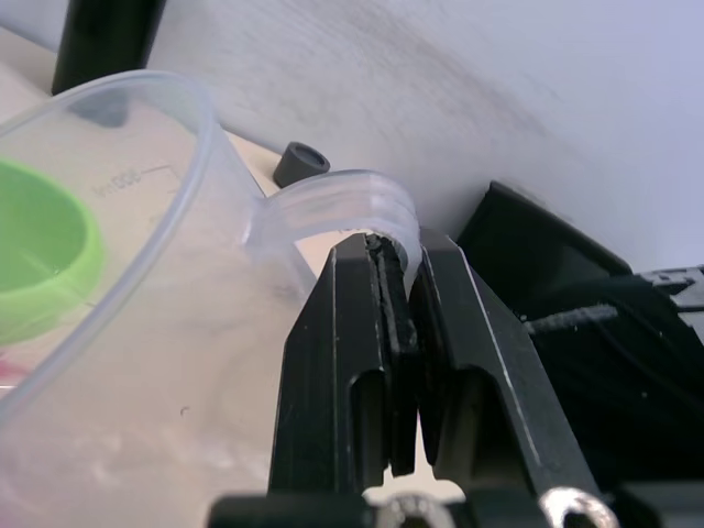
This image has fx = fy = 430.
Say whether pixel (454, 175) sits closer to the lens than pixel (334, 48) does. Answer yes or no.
No.
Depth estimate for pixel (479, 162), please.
31.1 inches.
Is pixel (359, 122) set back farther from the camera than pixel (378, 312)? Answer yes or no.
Yes.
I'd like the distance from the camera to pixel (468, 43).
25.0 inches.
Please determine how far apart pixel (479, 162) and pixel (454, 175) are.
1.9 inches.
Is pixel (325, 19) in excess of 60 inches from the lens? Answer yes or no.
No.
